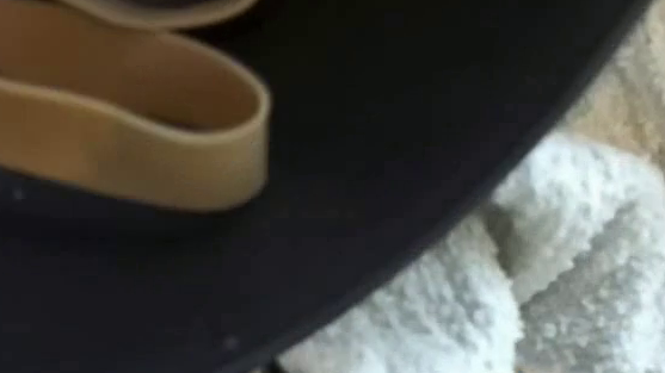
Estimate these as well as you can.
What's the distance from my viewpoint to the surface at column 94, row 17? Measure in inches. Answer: 5.2
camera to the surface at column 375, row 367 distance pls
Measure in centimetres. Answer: 11.6
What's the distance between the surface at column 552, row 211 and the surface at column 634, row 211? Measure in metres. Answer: 0.014
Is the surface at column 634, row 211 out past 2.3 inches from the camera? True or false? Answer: true
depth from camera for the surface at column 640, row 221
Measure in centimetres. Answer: 13.1
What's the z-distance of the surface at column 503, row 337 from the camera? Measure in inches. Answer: 4.8
